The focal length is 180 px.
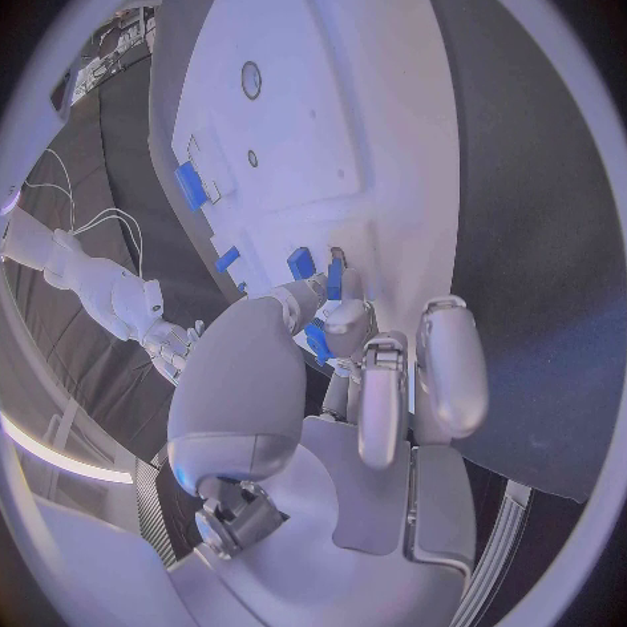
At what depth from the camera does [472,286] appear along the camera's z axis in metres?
0.082

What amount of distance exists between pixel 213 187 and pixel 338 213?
6.07 inches

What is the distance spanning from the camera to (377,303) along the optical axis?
14.2 centimetres

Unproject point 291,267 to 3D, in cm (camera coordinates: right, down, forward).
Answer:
(-1.9, -3.2, 15.1)

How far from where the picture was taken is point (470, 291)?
8.4 centimetres

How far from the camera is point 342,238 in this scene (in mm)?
119

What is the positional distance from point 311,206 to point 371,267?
0.190 ft

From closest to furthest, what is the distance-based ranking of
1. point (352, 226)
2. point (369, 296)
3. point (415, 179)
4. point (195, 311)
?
point (415, 179) → point (352, 226) → point (369, 296) → point (195, 311)

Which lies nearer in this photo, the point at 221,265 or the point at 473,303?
the point at 473,303

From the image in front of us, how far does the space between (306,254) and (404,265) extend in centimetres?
8.0

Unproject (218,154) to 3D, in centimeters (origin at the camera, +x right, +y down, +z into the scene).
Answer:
(-10.3, -13.8, 15.1)

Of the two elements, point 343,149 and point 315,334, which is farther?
point 315,334

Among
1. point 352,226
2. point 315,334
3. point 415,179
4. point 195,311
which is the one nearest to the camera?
point 415,179

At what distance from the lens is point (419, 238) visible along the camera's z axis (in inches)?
3.48

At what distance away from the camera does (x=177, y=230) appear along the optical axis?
0.882 meters

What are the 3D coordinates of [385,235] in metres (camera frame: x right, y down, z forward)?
(0.045, -0.039, 0.102)

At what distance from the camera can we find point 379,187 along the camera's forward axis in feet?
0.285

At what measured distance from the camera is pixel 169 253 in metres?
0.876

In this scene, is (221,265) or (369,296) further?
(221,265)

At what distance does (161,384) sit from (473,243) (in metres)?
1.447

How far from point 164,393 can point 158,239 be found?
803 mm

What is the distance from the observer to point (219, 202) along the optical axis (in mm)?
227

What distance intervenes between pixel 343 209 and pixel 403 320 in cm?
8.2
